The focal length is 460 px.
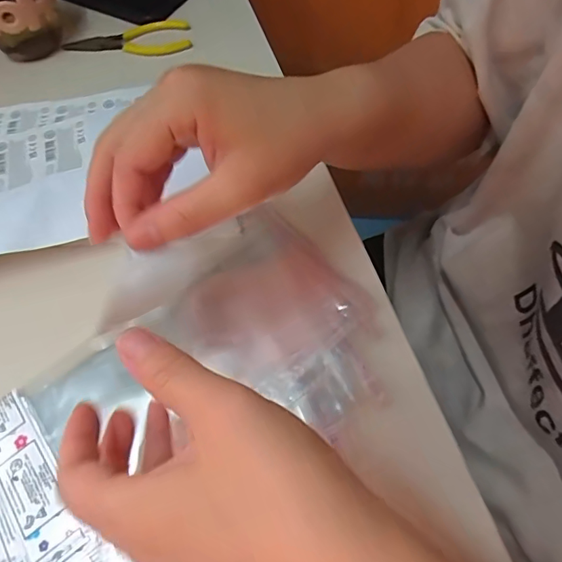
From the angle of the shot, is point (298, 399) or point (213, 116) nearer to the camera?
point (213, 116)

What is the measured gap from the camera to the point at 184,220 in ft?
0.695

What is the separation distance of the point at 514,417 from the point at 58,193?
358mm

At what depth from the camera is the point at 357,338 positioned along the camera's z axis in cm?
29.1

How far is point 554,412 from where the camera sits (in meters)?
0.275

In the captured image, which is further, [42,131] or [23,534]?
[42,131]

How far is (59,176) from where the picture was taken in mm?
335

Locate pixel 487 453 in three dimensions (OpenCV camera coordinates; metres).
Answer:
(0.142, 0.119, 0.343)

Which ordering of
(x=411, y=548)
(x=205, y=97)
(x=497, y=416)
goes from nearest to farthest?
(x=411, y=548), (x=205, y=97), (x=497, y=416)

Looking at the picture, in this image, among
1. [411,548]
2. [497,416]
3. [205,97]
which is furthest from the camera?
[497,416]

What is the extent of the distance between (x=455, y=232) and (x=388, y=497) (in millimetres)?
226

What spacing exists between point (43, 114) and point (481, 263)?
0.373 meters

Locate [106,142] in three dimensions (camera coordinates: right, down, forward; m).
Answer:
(-0.085, -0.068, 0.217)

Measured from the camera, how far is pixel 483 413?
338mm

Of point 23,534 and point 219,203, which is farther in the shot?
point 23,534

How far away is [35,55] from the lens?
43.2cm

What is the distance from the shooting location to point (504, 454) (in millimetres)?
336

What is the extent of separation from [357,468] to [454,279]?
6.54 inches

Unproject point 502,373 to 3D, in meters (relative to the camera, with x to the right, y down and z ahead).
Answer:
(0.143, 0.059, 0.319)

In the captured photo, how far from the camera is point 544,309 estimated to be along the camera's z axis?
279mm

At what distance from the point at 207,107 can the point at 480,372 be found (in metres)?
0.273

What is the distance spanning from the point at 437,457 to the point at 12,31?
49.2cm

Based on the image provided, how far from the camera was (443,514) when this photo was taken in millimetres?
265
